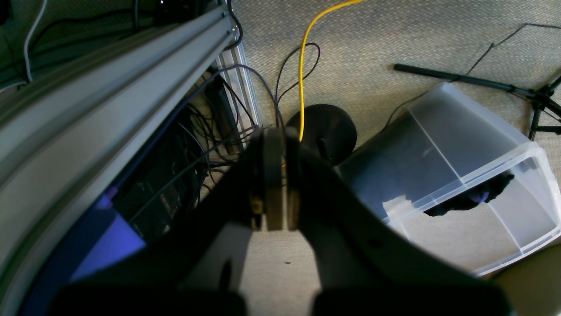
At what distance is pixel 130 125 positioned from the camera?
185 millimetres

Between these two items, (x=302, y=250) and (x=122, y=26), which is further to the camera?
(x=302, y=250)

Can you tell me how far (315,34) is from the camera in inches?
22.34

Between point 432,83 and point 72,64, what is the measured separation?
0.736m

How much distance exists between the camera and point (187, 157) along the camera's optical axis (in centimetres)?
64.6

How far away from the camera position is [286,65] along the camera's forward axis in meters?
0.611

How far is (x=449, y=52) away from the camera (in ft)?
1.936

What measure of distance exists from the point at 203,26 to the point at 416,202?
517mm

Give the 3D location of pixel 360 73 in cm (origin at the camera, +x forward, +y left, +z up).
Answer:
(62.3, -20.4, 22.1)

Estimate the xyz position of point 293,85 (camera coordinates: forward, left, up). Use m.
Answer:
(0.595, -0.029, 0.179)

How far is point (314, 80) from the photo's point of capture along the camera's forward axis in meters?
0.635

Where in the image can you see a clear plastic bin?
[460, 175]

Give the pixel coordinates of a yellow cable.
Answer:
(301, 66)

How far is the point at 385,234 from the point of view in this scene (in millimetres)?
60

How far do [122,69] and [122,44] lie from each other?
0.188 feet

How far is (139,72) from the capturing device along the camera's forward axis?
205 mm

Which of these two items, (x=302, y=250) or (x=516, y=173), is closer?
(x=516, y=173)

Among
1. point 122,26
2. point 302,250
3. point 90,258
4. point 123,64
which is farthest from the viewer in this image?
point 302,250

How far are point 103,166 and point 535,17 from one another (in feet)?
2.851
